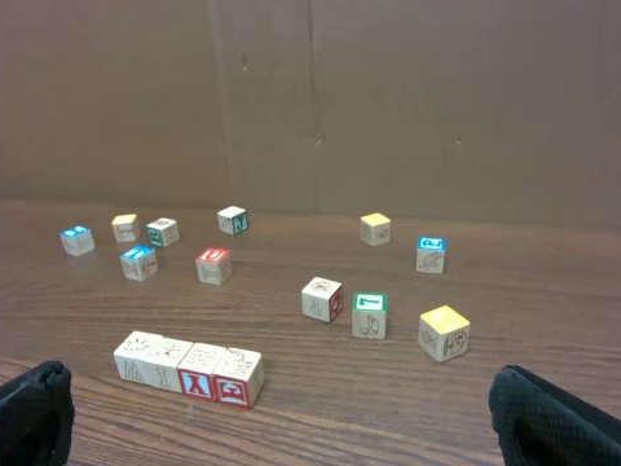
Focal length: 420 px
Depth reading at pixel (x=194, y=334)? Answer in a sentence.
Pixel (x=194, y=334) has a depth from the camera of 15.8 inches.

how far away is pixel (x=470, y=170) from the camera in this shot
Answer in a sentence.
The estimated depth of pixel (x=470, y=170) from the camera is 22.4 inches.

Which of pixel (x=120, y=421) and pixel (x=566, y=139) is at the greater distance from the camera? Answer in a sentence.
Of pixel (x=120, y=421) and pixel (x=566, y=139), the more distant from the viewpoint is pixel (x=566, y=139).

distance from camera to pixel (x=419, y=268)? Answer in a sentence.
From where the picture was taken, pixel (x=419, y=268) is about 19.1 inches away.

